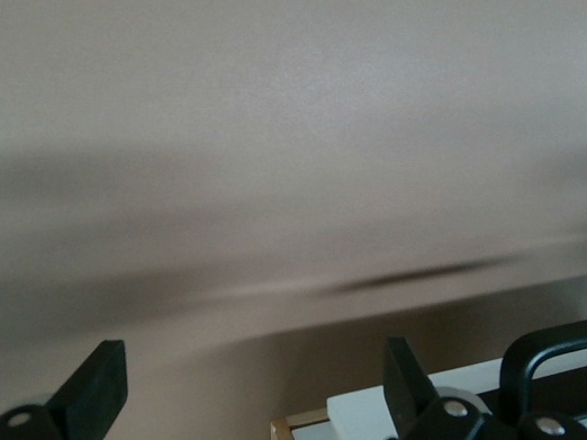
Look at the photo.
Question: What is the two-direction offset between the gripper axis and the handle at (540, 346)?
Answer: right 14.8 cm, then down 3.2 cm

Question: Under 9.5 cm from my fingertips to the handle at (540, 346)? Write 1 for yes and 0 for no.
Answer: 0

